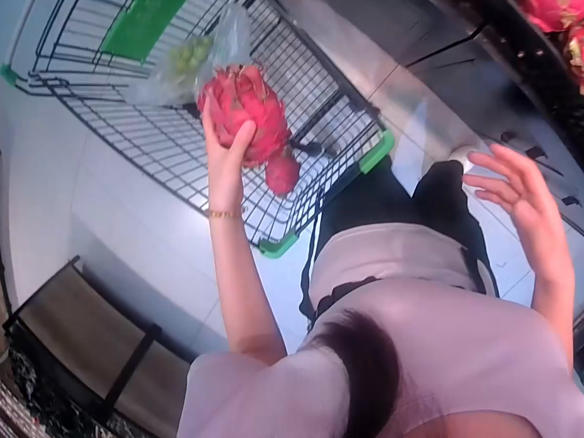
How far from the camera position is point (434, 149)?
1.128 m

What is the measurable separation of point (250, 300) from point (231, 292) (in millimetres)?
26

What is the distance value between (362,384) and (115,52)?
84.1 cm

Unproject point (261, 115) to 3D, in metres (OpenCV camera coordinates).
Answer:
(-0.039, -0.117, 0.355)

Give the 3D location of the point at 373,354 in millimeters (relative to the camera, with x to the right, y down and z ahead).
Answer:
(45, 83, 176)

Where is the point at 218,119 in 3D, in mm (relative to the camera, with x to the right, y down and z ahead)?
(-95, -120, 372)

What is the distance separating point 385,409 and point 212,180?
0.319 metres

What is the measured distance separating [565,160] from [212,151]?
2.071 ft

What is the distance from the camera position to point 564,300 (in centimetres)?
21.9

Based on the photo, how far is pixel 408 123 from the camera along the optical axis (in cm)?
109.9

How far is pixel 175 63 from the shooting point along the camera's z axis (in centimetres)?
73.6

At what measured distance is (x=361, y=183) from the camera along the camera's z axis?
701 millimetres

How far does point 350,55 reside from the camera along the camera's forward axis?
3.343 ft

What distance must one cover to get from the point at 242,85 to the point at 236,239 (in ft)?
0.604

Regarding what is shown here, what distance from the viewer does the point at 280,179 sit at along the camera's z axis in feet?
2.571

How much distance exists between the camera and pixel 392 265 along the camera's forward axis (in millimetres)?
378

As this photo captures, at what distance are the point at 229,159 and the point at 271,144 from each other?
0.054 m

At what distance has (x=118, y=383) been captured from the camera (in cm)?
136.6
